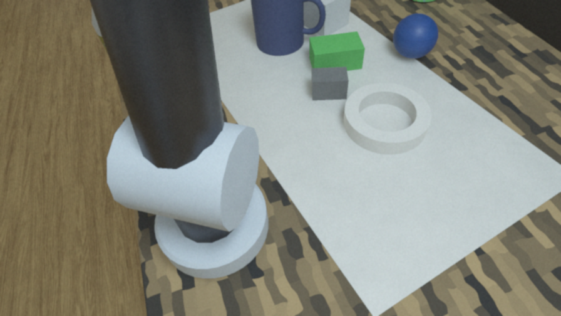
Input: how about the ball located at 415,36, is it farther than 0.3 meters from the camera
Return a boolean.
Output: True
Input: What's the distance from my viewpoint to the block located at 337,51? Roughly is fine.
Output: 0.55 meters.
Input: In this picture, how far from the camera is the mug located at 282,25? Roughly is fine.
Output: 0.57 meters.
Input: Given 3 meters, is the surface at 49,11 nearer the camera than that? Return a boolean.
Output: True
Input: how far away is the block located at 337,51 from the surface at 153,218
Roughly is fine.
Output: 0.35 meters.
Input: Please report the distance between the lens and the surface at 208,259. Roughly is fine.
Output: 0.36 meters.
Input: Range to the surface at 348,126? Roughly is fine.
Output: 0.48 meters.
